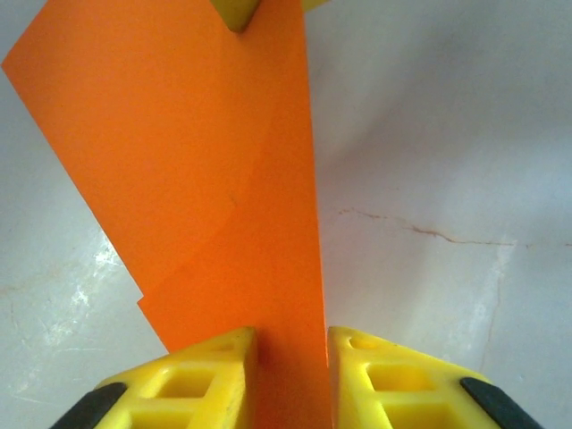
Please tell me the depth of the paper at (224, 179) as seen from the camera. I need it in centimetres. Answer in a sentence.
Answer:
The camera is separated from the paper at (224, 179) by 11.4 cm.
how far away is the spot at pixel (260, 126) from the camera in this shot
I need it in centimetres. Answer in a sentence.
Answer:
The camera is separated from the spot at pixel (260, 126) by 11.3 cm.
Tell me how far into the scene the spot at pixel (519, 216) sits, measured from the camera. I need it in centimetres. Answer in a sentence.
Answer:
From the lens, the spot at pixel (519, 216) is about 11.3 cm away.
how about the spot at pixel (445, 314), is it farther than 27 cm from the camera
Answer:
Nope.
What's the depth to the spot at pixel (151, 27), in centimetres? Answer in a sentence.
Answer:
The range from the camera to the spot at pixel (151, 27) is 12.0 cm.
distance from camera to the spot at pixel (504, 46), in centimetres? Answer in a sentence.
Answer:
The camera's distance to the spot at pixel (504, 46) comes out to 12.6 cm.
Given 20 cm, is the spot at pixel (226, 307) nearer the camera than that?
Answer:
Yep.
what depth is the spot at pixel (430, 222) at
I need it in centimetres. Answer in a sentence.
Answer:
The spot at pixel (430, 222) has a depth from the camera of 11.4 cm.
